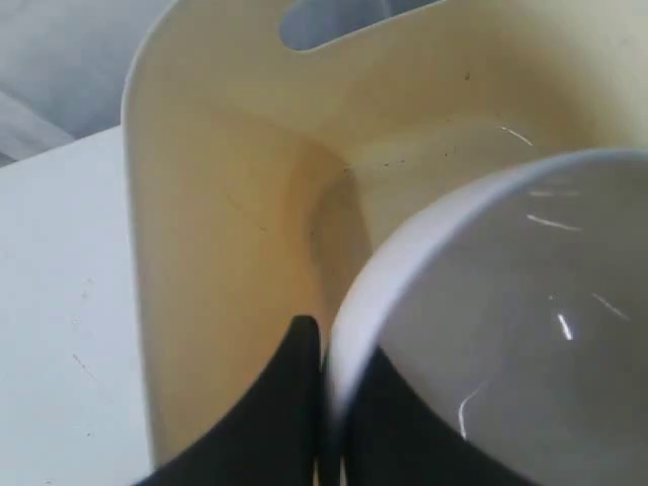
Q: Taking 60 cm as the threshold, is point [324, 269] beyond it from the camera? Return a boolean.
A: false
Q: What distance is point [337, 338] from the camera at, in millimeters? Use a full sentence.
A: Point [337, 338] appears at a camera distance of 103 mm.
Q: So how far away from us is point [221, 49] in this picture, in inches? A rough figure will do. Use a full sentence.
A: The distance between the lens and point [221, 49] is 7 in.
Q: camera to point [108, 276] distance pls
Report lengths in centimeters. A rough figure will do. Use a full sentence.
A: In this image, the depth of point [108, 276] is roughly 31 cm.
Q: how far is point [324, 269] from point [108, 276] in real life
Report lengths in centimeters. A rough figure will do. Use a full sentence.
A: The vector from point [108, 276] to point [324, 269] has a length of 14 cm.
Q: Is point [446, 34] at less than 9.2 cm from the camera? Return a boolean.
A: false
